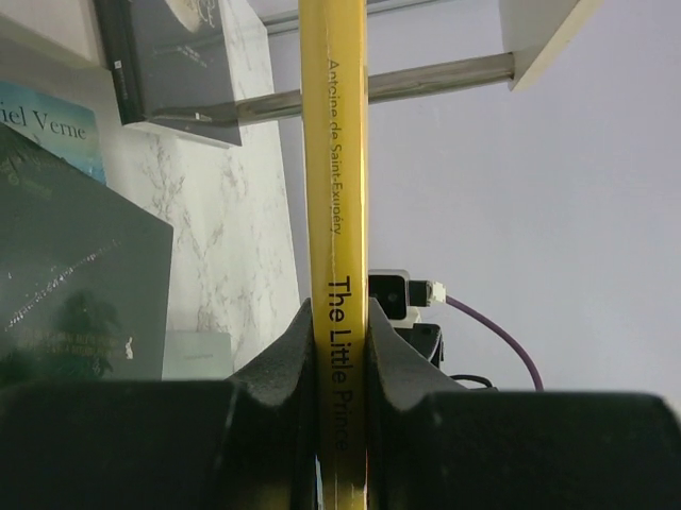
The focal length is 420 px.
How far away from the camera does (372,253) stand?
83.1 centimetres

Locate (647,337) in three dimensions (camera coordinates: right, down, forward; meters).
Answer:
(0.560, 0.150, 0.767)

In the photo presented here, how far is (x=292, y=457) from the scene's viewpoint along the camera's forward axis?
61 mm

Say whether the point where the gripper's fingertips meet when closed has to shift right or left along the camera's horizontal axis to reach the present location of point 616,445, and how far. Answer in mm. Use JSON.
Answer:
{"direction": "right", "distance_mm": 22}

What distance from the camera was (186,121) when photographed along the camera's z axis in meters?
0.290

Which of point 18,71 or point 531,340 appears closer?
point 18,71

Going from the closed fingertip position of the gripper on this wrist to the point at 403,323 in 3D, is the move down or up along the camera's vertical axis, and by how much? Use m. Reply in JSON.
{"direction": "down", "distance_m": 0.038}

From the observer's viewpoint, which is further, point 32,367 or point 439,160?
point 439,160

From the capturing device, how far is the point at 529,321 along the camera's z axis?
796 millimetres

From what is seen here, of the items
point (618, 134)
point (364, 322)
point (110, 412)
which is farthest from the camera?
point (618, 134)

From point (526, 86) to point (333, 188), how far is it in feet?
1.134

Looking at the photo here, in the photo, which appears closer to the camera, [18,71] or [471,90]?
[18,71]

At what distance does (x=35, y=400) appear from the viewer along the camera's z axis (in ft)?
0.112

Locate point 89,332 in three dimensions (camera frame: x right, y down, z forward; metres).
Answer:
(-0.145, 0.043, 0.234)

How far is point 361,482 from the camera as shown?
10.8 cm

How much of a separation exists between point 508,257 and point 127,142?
0.671 m

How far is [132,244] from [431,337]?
0.735 feet

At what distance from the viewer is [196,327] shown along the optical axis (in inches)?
16.76

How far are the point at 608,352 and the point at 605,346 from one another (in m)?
0.011

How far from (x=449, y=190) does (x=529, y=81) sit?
0.452 m

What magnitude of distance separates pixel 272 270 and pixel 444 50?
0.526m

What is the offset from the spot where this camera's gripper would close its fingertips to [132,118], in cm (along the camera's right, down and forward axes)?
(-12.3, -9.9, 9.1)

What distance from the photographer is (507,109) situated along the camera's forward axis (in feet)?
2.549

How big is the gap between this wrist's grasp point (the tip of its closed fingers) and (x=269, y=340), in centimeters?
50.2

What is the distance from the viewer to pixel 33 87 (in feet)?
0.868

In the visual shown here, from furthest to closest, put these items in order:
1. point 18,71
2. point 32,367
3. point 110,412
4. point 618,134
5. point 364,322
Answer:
point 618,134 > point 18,71 > point 32,367 > point 364,322 > point 110,412

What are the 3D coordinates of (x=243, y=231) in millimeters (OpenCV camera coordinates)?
(-143, -36, 577)
